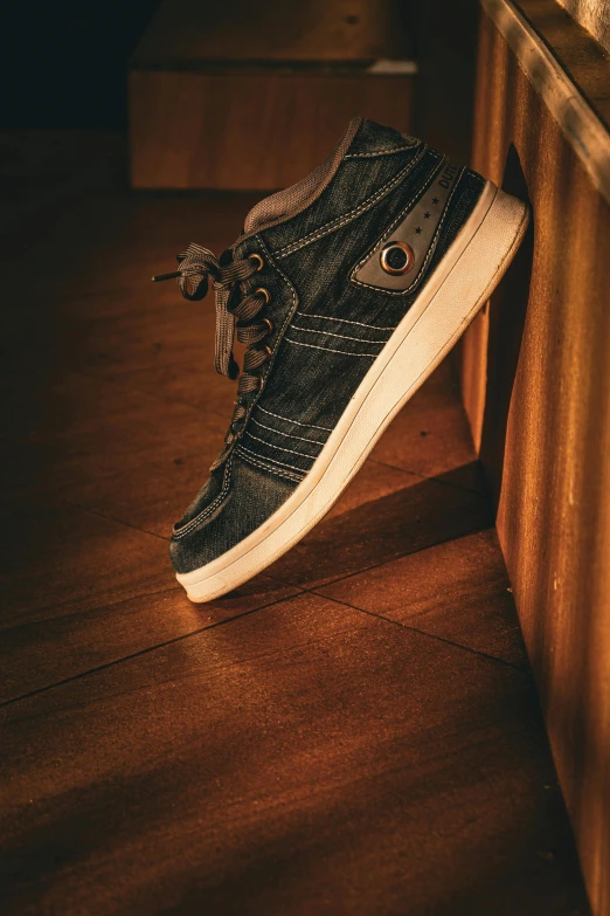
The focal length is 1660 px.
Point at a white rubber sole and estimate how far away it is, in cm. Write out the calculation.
Location: (383, 388)
Endpoints: (212, 599), (520, 202)
Apparent size = √((520 - 212)² + (599 - 202)²) = 502 px
Real size ≈ 28.3 cm
Depth = focal length × real size / apparent size = 1660 × 28.3 / 502 = 93.6 cm
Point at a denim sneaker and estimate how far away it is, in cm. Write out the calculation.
Location: (333, 332)
Endpoints: (189, 596), (435, 150)
Apparent size = √((435 - 189)² + (596 - 150)²) = 509 px
Real size ≈ 28.7 cm
Depth = focal length × real size / apparent size = 1660 × 28.7 / 509 = 93.6 cm
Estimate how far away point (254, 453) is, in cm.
95.0
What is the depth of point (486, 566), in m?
0.979
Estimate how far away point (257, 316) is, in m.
0.944
